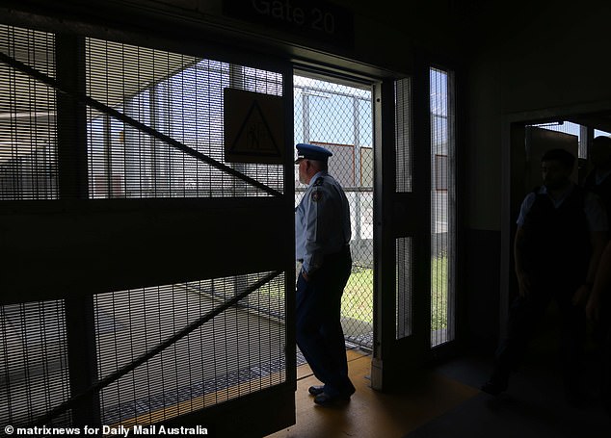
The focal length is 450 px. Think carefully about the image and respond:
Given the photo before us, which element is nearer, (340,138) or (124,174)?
(124,174)

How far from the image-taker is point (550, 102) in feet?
11.7

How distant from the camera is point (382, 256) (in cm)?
335

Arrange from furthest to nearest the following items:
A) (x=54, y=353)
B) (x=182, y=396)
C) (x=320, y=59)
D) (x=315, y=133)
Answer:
(x=315, y=133) > (x=320, y=59) > (x=182, y=396) > (x=54, y=353)

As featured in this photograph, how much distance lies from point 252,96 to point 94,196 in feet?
3.29

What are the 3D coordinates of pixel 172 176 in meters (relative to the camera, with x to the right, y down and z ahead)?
(-0.67, -0.21, 2.28)

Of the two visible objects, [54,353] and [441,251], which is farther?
[441,251]

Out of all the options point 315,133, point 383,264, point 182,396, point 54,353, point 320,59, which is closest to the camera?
point 54,353

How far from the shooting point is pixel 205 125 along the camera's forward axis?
2387 mm

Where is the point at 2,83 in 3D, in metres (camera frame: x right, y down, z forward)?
(-1.23, -0.55, 1.84)

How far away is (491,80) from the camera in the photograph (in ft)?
12.8

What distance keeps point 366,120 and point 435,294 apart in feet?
5.46

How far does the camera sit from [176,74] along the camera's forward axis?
229cm

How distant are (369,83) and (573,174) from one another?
2.54 metres

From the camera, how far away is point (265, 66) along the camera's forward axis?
8.54 ft

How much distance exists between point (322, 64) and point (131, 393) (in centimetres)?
216

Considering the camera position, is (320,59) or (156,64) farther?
(320,59)

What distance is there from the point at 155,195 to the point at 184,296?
1.76 ft

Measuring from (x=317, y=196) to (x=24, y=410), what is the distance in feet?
6.57

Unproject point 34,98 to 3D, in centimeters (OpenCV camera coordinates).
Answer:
(-114, -51, 191)

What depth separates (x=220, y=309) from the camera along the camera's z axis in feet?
7.98

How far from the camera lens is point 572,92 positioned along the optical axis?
343 centimetres

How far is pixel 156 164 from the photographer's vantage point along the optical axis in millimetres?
2236
